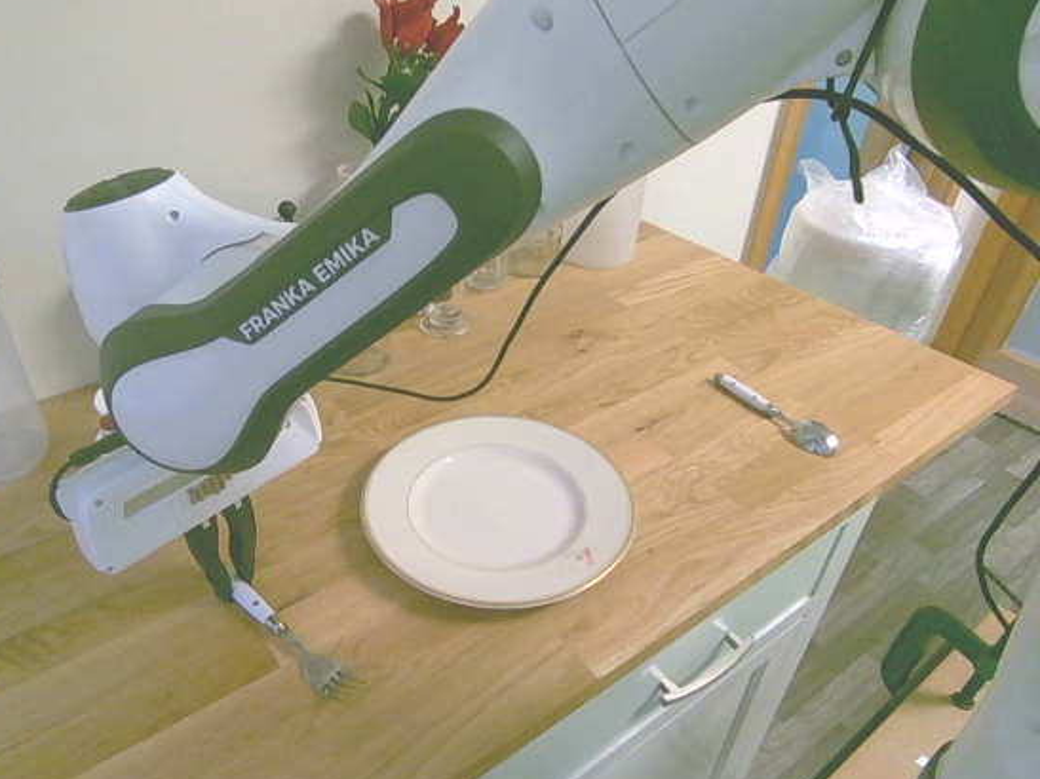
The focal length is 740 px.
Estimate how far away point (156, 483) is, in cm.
52.9
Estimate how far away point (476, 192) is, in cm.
29.9
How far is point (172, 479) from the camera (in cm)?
53.7
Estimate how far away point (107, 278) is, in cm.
43.7
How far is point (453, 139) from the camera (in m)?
0.293
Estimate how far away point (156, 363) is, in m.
0.355
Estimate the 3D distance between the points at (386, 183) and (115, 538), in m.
0.347
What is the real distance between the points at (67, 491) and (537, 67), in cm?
39.5
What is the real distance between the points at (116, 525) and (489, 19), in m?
0.399
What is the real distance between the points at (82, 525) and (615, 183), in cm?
39.9
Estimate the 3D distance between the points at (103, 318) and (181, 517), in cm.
16.9
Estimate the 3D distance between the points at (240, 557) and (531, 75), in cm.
46.1
